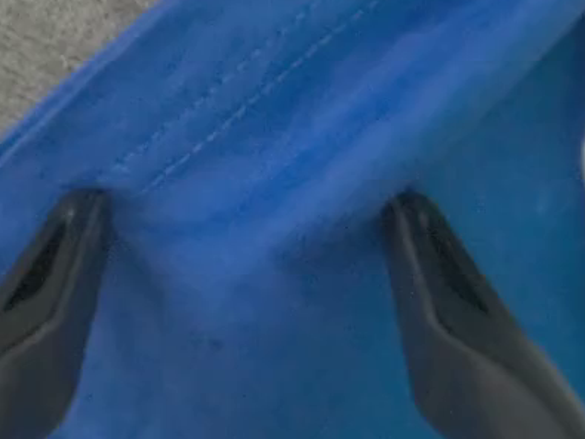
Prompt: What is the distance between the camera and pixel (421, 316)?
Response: 8.6 centimeters

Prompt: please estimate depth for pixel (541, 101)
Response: 10.2 centimeters

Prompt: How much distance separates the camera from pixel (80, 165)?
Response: 9.5 centimeters

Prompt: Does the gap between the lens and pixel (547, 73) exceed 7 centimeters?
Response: Yes

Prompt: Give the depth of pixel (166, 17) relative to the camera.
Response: 9.0 centimeters

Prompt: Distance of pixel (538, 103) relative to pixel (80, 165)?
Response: 6.3 centimeters

